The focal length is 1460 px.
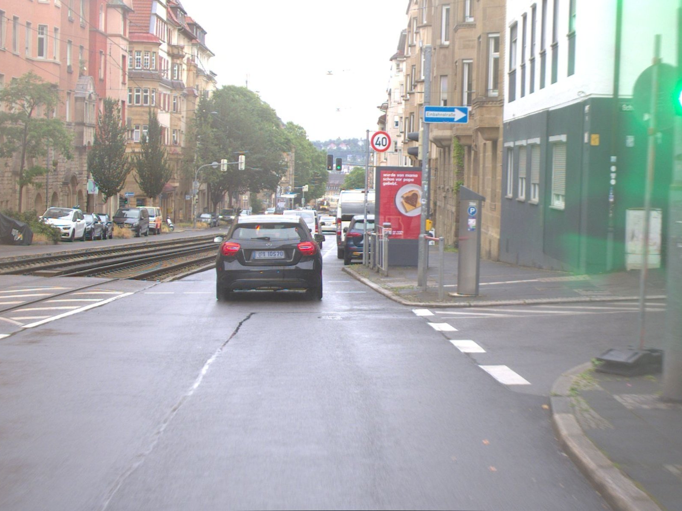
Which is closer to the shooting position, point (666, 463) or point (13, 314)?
point (666, 463)

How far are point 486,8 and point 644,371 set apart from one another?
141ft

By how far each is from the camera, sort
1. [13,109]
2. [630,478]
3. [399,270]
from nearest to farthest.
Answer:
[630,478]
[399,270]
[13,109]

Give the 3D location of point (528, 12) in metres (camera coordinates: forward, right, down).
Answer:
(40.50, 5.22, -6.69)

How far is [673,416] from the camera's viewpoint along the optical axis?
10725 millimetres

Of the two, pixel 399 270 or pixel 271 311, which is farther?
pixel 399 270

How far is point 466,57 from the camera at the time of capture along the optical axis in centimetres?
6691

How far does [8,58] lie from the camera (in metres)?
75.1

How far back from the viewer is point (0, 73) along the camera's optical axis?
2884 inches

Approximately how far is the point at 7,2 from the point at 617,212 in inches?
2128

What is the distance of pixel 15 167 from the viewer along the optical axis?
7775cm

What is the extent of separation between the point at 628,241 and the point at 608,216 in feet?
1.87

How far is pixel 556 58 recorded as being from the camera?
34.3 metres

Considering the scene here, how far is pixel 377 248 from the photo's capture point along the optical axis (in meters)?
39.8

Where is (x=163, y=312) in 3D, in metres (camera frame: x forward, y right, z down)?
(20.82, -2.52, 0.81)

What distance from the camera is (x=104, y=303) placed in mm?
22868

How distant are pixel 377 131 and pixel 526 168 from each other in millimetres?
4554

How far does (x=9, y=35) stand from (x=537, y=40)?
141 ft

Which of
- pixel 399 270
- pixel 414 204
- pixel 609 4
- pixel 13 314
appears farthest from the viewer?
pixel 414 204

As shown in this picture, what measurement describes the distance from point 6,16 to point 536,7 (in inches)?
1708

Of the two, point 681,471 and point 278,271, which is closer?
point 681,471

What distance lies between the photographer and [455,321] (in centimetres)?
1952

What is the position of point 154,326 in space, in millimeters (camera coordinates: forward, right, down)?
(18307, -2338, 888)
